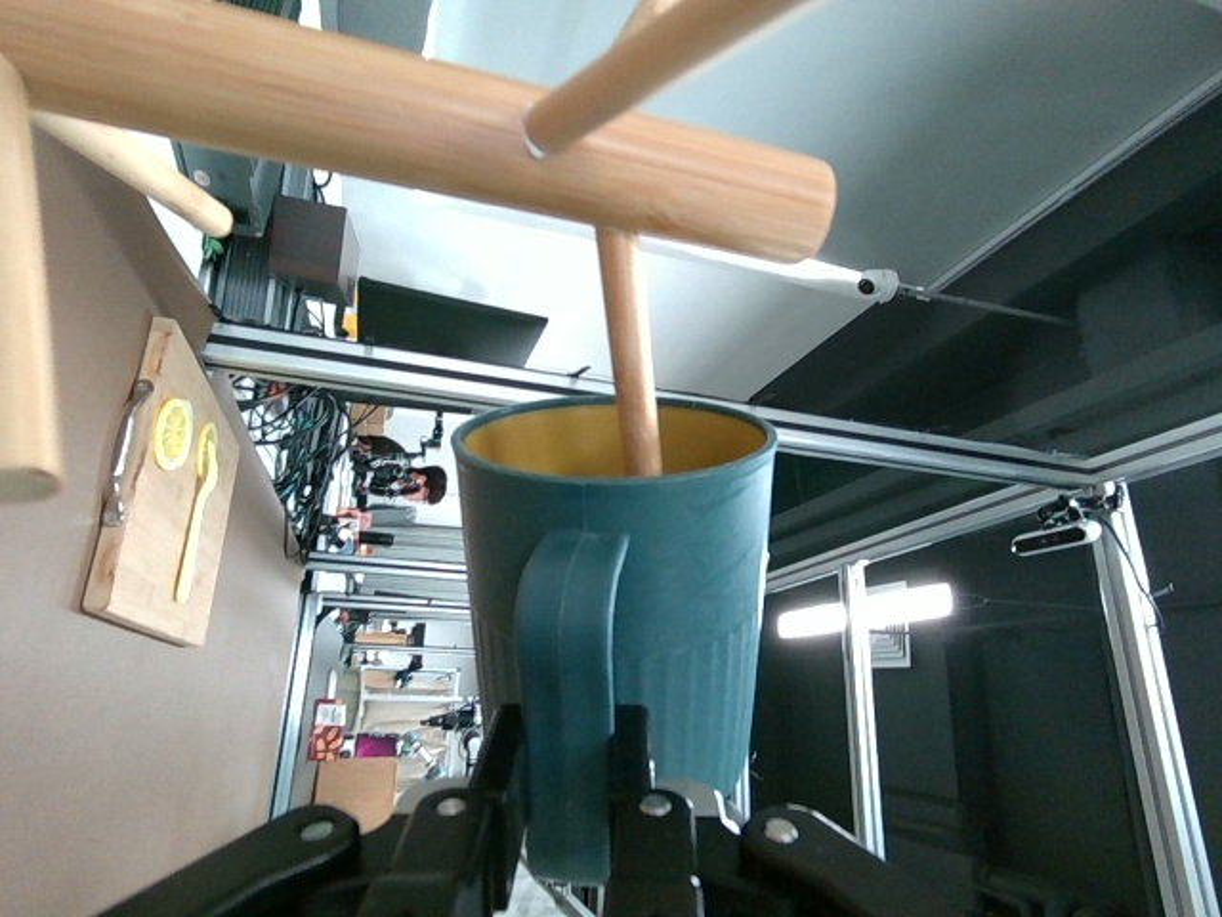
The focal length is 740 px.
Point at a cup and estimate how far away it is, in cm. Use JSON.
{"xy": [638, 616], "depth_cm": 14.3}
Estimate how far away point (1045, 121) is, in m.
2.675
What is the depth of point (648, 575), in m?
0.141
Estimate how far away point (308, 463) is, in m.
1.464
